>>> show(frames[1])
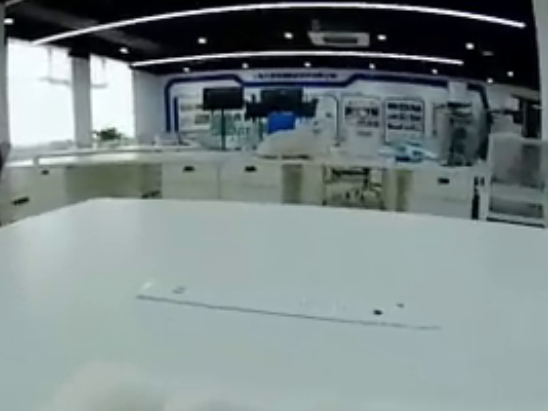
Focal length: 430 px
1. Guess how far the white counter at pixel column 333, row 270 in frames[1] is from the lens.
0.53 metres.
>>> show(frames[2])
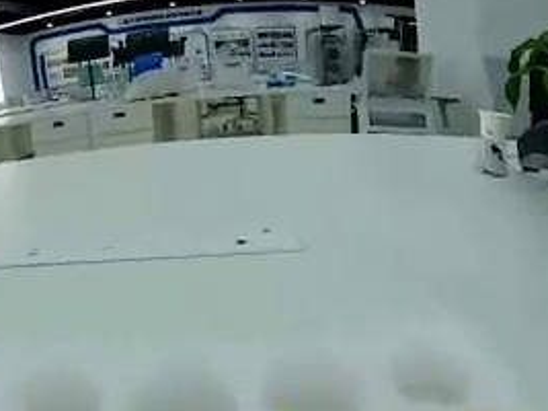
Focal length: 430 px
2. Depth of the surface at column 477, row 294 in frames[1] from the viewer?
0.46 metres.
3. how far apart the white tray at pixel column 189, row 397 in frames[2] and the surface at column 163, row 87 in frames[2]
2.87 metres.
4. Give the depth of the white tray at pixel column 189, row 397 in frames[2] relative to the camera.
0.16 metres.
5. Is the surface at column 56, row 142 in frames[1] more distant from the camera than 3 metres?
Yes.
